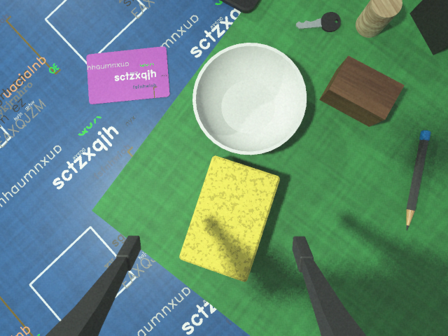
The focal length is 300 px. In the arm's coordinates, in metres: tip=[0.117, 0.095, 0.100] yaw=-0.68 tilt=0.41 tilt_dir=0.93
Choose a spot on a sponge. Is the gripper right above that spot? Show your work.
Sponge: pixel (229, 218)
Where the gripper would land: (223, 222)
Error right in the image ≈ 0.005 m
Error up in the image ≈ 0.003 m
Image right, in the arm's axes = (cos(yaw), sin(yaw)) = (cos(-0.68), sin(-0.68)) = (0.778, -0.629)
Image up, in the arm's axes = (-sin(yaw), cos(yaw)) = (0.629, 0.778)
Move = error right · image right + error up · image up = 0.005 · (0.778, -0.629) + 0.003 · (0.629, 0.778) = (0.006, -0.001) m
New position = tip + move = (0.117, 0.095) + (0.006, -0.001) = (0.123, 0.094) m
Length of the move = √(0.006² + (-0.001)²) = 0.006 m
Lined up (within 0.02 m)? 0.006 < 0.02, so yes
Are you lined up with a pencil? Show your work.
Pencil: pixel (417, 176)
Where the gripper would land: (223, 222)
Error right in the image ≈ 0.185 m
Error up in the image ≈ 0.042 m
Image right, in the arm's axes = (cos(yaw), sin(yaw)) = (cos(-0.68), sin(-0.68)) = (0.778, -0.629)
Image up, in the arm's axes = (-sin(yaw), cos(yaw)) = (0.629, 0.778)
Move = error right · image right + error up · image up = 0.185 · (0.778, -0.629) + 0.042 · (0.629, 0.778) = (0.170, -0.084) m
New position = tip + move = (0.117, 0.095) + (0.170, -0.084) = (0.287, 0.011) m
Length of the move = √(0.170² + (-0.084)²) = 0.190 m
Lined up (within 0.02 m)? 0.190 ≥ 0.02, so no
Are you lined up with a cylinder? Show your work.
Cylinder: pixel (376, 17)
Where the gripper would land: (223, 222)
Error right in the image ≈ 0.140 m
Error up in the image ≈ 0.185 m
Image right, in the arm's axes = (cos(yaw), sin(yaw)) = (cos(-0.68), sin(-0.68)) = (0.778, -0.629)
Image up, in the arm's axes = (-sin(yaw), cos(yaw)) = (0.629, 0.778)
Move = error right · image right + error up · image up = 0.140 · (0.778, -0.629) + 0.185 · (0.629, 0.778) = (0.225, 0.056) m
New position = tip + move = (0.117, 0.095) + (0.225, 0.056) = (0.342, 0.151) m
Length of the move = √(0.225² + 0.056²) = 0.232 m
Lined up (within 0.02 m)? 0.232 ≥ 0.02, so no
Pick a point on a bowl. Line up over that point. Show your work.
Bowl: pixel (249, 99)
Where the gripper would land: (223, 222)
Error right in the image ≈ 0.025 m
Error up in the image ≈ 0.120 m
Image right, in the arm's axes = (cos(yaw), sin(yaw)) = (cos(-0.68), sin(-0.68)) = (0.778, -0.629)
Image up, in the arm's axes = (-sin(yaw), cos(yaw)) = (0.629, 0.778)
Move = error right · image right + error up · image up = 0.025 · (0.778, -0.629) + 0.120 · (0.629, 0.778) = (0.095, 0.078) m
New position = tip + move = (0.117, 0.095) + (0.095, 0.078) = (0.212, 0.173) m
Length of the move = √(0.095² + 0.078²) = 0.123 m
Lined up before moving (within 0.02 m)? 0.123 ≥ 0.02, so no
